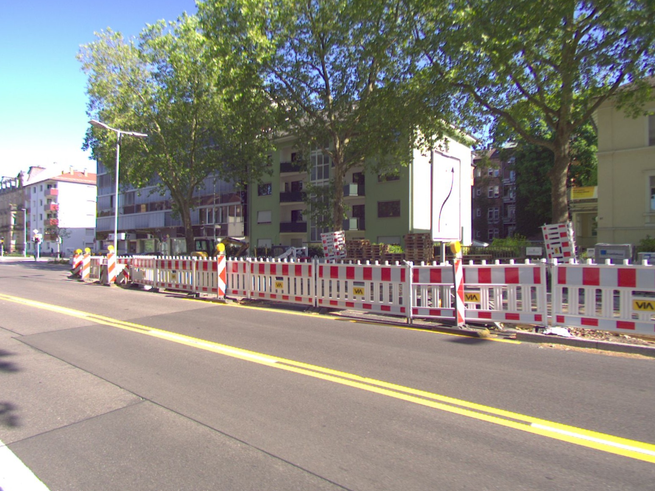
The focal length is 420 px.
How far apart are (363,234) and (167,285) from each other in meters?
25.2

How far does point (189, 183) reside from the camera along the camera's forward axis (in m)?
39.8

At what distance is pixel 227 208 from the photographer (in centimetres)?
4470

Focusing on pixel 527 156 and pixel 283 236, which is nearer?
pixel 283 236

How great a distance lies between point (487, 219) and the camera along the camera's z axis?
8111cm

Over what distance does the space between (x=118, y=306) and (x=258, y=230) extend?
1285 inches

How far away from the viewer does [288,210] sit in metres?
41.5

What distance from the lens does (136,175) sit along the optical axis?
37.6 meters

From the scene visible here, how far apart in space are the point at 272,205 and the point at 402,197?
13.8 meters

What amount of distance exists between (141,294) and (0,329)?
5.32 metres

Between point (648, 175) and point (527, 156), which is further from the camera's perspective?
point (527, 156)

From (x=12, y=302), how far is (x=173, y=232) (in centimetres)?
4139

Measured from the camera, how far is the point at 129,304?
1023 centimetres

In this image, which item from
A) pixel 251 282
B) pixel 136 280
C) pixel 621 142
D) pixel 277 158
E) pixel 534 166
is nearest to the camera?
pixel 136 280

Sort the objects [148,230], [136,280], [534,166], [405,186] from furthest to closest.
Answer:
1. [534,166]
2. [148,230]
3. [405,186]
4. [136,280]

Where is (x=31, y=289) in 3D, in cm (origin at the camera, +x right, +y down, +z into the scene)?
(-1078, 157, 1458)

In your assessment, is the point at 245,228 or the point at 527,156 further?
the point at 527,156

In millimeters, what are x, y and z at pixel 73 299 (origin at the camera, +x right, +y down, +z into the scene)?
(-7207, 1487, 11422)

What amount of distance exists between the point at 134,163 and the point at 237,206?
10.8 metres

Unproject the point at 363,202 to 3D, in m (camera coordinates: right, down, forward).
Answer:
(3.05, -3.56, 36.49)

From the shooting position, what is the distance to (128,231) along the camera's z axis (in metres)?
57.3

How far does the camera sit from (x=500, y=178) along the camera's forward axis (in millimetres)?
79836

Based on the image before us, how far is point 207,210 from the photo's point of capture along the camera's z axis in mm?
46726
